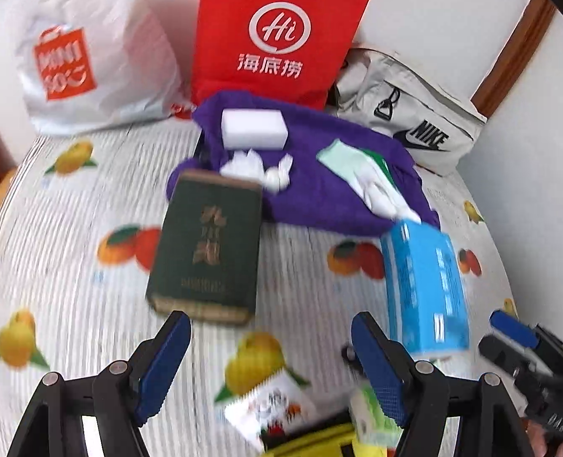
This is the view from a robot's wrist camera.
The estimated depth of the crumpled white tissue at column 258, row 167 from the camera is 0.287 meters.
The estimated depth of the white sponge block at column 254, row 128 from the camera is 0.308 meters.
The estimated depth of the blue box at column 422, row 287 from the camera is 0.231 meters.
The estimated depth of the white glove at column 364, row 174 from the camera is 0.339 meters.
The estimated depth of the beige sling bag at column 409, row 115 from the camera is 0.386 meters.
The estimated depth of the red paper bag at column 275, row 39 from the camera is 0.298 meters.
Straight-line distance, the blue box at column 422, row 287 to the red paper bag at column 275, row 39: 0.367 meters.
